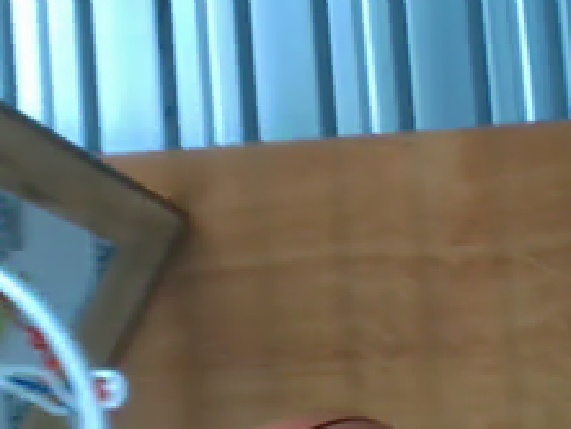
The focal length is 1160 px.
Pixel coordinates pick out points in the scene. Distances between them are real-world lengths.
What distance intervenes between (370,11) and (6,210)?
220 millimetres

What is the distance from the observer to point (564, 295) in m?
0.576

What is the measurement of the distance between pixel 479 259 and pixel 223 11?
0.181 m

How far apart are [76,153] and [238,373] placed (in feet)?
0.499

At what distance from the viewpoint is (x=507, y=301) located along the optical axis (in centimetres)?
57.7

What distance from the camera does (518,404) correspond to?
1.875 feet

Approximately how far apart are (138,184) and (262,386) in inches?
4.71

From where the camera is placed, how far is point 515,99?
590 mm

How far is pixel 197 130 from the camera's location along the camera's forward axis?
1.936 feet

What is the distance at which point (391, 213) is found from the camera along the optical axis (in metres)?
0.582

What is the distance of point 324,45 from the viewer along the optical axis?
1.949 ft

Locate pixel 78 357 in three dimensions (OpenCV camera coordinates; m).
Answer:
(-0.060, 0.042, 0.343)

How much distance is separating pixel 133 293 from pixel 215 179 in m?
0.070

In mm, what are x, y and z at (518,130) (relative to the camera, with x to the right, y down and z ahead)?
(118, -43, 585)

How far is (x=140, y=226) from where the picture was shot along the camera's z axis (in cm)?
54.9

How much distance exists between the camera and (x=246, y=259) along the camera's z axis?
1.903 ft

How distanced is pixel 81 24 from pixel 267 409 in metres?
0.215

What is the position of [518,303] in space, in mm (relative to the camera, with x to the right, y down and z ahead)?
(116, 44, 576)
